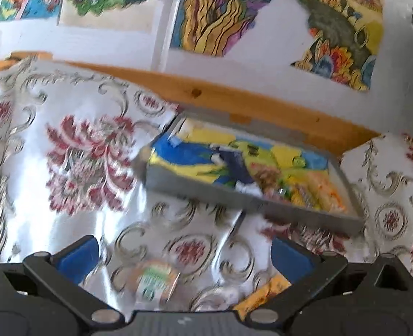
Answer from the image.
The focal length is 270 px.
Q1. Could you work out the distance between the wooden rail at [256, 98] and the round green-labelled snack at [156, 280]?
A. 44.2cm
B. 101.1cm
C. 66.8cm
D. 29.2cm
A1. A

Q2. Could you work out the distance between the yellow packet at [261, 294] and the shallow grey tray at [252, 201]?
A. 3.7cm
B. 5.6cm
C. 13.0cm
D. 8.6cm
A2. C

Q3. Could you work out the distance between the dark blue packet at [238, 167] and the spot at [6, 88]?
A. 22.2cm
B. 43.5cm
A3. B

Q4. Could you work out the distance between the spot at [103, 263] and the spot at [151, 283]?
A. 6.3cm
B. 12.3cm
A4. A

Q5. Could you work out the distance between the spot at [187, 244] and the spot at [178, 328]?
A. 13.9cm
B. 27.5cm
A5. B

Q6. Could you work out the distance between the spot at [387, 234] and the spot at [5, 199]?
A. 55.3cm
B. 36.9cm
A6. A

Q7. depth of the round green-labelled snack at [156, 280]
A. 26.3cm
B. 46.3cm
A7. A

